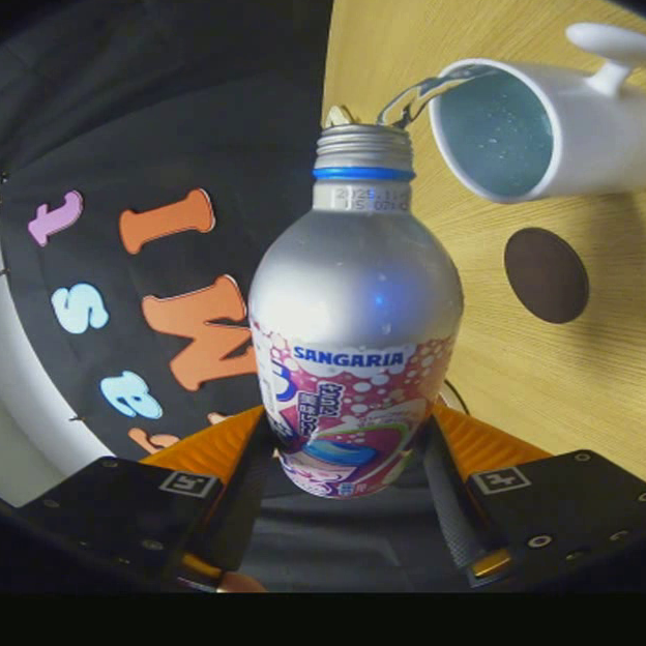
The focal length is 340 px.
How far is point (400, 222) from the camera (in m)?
0.088
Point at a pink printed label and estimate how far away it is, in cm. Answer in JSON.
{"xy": [347, 397], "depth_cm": 8.9}
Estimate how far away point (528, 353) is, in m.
0.262
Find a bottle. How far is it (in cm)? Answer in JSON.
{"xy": [355, 293], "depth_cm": 7.9}
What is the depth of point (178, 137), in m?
0.702
